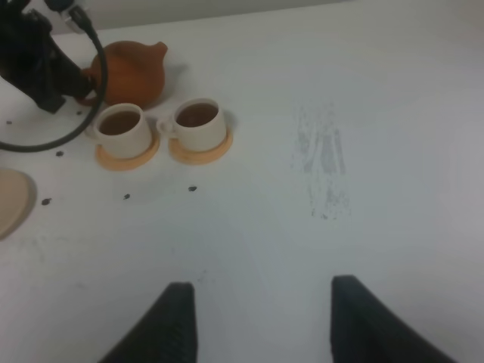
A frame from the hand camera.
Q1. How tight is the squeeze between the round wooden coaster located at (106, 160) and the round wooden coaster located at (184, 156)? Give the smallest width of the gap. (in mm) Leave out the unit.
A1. 13

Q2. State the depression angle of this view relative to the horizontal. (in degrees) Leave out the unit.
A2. 48

